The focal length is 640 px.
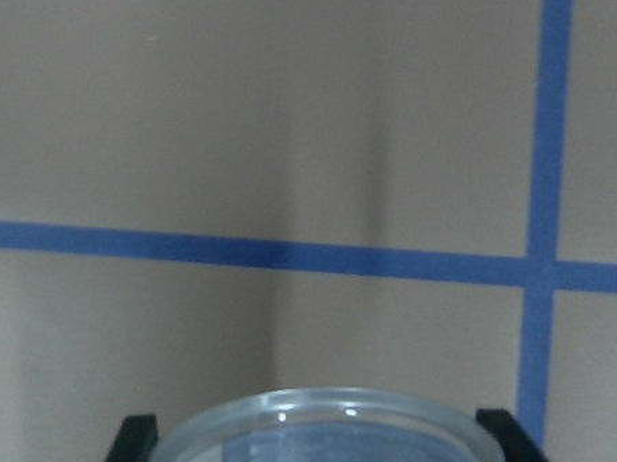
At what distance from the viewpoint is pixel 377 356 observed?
228 mm

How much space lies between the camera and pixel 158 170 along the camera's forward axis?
0.736ft

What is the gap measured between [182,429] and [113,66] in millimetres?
132

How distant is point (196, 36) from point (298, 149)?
0.054 meters

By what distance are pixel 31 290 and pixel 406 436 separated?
0.471 feet

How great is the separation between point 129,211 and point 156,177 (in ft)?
0.052

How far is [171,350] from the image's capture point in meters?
0.228

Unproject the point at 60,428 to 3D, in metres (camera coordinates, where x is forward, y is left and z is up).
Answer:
(0.230, 0.090, -0.072)

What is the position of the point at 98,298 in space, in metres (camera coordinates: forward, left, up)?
(0.227, 0.075, -0.024)

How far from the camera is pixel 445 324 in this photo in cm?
22.7

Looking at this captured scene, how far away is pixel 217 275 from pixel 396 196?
0.069 m

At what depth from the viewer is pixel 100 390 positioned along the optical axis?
0.750ft

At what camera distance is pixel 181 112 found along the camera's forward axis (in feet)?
0.732

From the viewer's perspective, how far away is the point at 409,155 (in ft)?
0.732

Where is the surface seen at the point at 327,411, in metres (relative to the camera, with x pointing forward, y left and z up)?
(0.168, -0.005, -0.047)

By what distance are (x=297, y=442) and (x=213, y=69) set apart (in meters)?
0.128

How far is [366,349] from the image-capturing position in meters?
0.227

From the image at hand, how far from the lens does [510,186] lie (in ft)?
0.734
